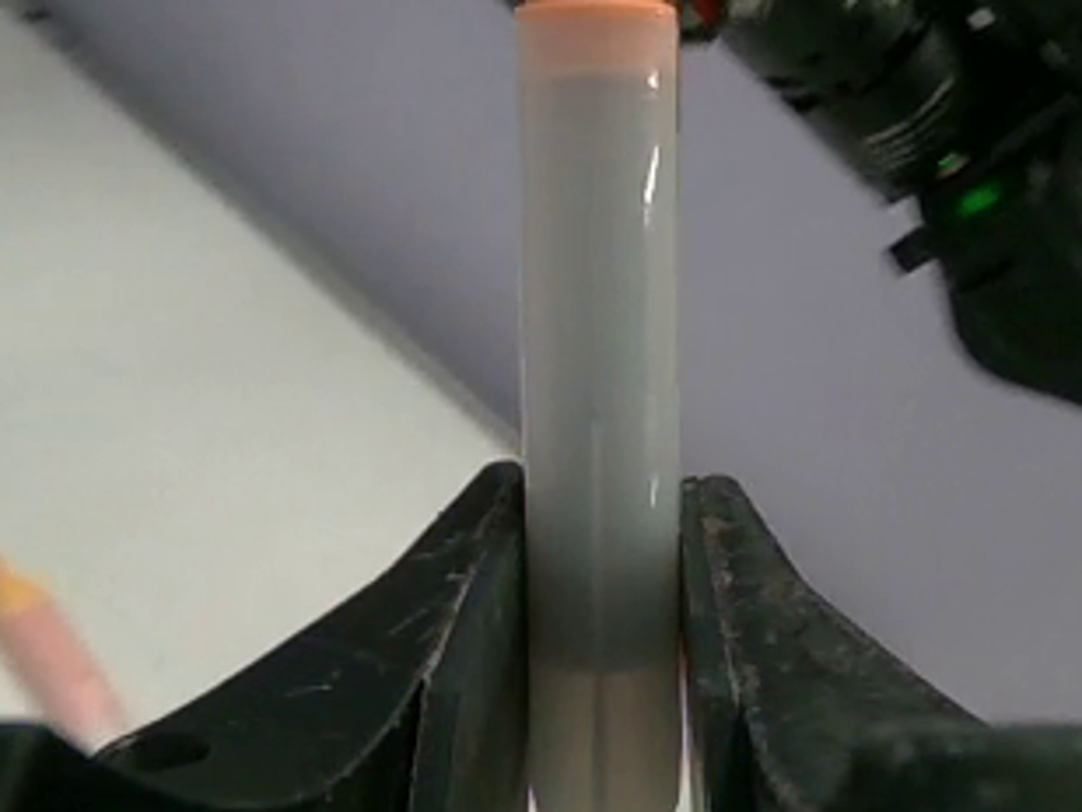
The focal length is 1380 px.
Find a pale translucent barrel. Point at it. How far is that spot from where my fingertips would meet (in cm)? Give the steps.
Where the fingertips would meet: pixel (610, 498), depth ≈ 14.9 cm
Pale translucent barrel: pixel (604, 64), depth ≈ 11.6 cm
Ahead = object depth - fingertip depth = 11.6 - 14.9 = -3.3 cm
Right of the fingertips ≈ 0.1 cm
Down from the fingertips ≈ -4.0 cm
Distance = √(ahead² + right² + down²) = √((-3.3)² + 0.1² + (-4.0)²) = 5.2 cm
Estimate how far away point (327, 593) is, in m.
0.643
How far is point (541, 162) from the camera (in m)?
0.119
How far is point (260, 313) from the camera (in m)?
0.782
